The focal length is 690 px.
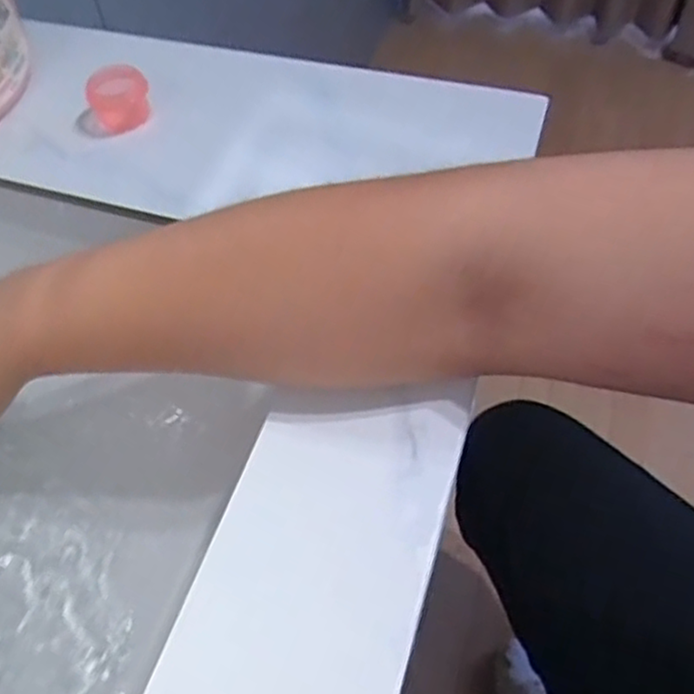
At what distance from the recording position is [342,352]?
1.026 ft

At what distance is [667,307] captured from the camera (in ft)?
0.859

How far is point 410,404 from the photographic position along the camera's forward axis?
33.7 cm

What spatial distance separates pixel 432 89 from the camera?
47.8 centimetres

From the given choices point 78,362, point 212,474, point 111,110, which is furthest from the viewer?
point 111,110

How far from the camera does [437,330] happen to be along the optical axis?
303mm

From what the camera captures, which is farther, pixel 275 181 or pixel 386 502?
pixel 275 181

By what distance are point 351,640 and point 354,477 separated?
0.066 metres

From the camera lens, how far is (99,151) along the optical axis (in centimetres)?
45.2

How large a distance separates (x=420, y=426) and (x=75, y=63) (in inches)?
15.22

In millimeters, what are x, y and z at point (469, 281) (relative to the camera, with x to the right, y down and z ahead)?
(50, -28, 289)

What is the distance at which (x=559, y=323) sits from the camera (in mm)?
283

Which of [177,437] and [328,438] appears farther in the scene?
[177,437]

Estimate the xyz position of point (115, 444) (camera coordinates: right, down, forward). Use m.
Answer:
(-0.151, 0.063, 0.442)

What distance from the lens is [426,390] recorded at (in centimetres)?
33.2

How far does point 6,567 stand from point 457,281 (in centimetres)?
32.8

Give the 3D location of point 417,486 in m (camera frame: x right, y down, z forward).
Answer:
(0.031, 0.062, 0.317)

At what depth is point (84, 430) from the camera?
454mm

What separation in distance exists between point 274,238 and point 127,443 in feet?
0.685

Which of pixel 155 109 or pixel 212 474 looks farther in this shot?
pixel 155 109

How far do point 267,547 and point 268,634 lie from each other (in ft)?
0.112

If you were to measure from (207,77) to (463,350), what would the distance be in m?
0.302

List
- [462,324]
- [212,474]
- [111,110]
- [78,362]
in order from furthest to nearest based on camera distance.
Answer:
[111,110], [212,474], [78,362], [462,324]
